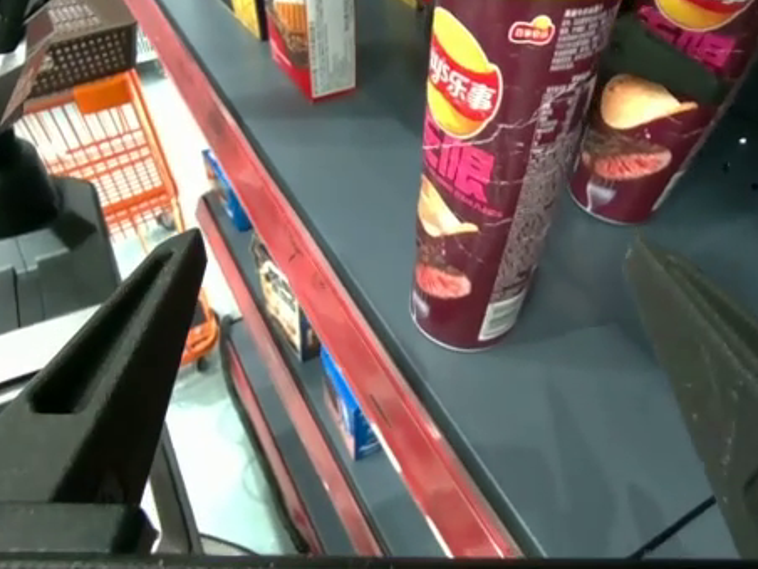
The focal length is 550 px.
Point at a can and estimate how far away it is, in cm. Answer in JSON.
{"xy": [522, 24], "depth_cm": 18.1}
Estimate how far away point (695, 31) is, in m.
0.287
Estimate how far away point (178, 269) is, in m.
0.105
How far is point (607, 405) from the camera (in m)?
0.296
